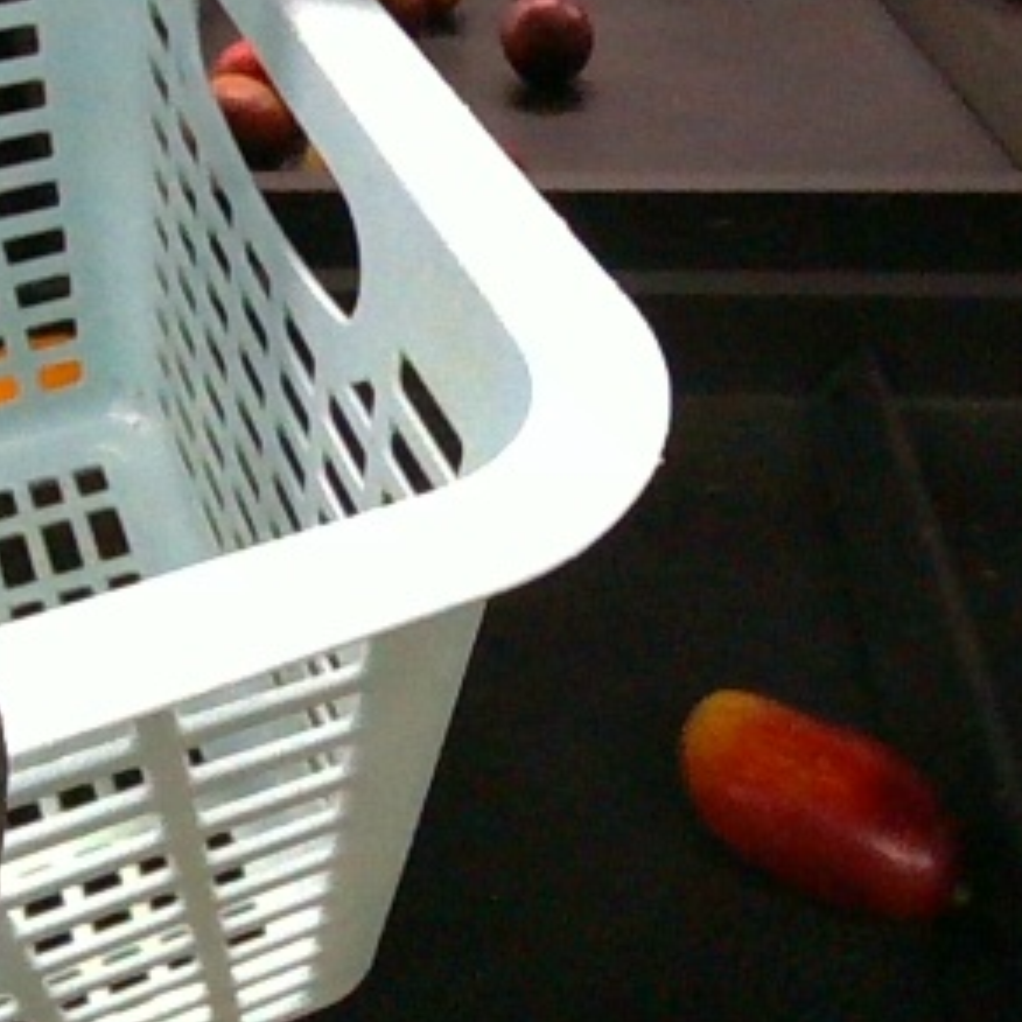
(1) Check the length of the reddish-orange oblong fruit at pixel x=820, y=799. I need it in centimetres. Answer in a sentence.
Solution: At its longest, the reddish-orange oblong fruit at pixel x=820, y=799 measures roughly 11.2cm.
(2) Which lies at the greater depth: the basket at pixel x=397, y=386 or the reddish-orange oblong fruit at pixel x=820, y=799? Answer in a sentence.
Solution: Of the basket at pixel x=397, y=386 and the reddish-orange oblong fruit at pixel x=820, y=799, the one sitting further away is the reddish-orange oblong fruit.
(3) To pick up the reddish-orange oblong fruit at pixel x=820, y=799, how wide is it across in centimetres? Answer in a sentence.
Solution: The true width of the reddish-orange oblong fruit at pixel x=820, y=799 is 6.8cm.
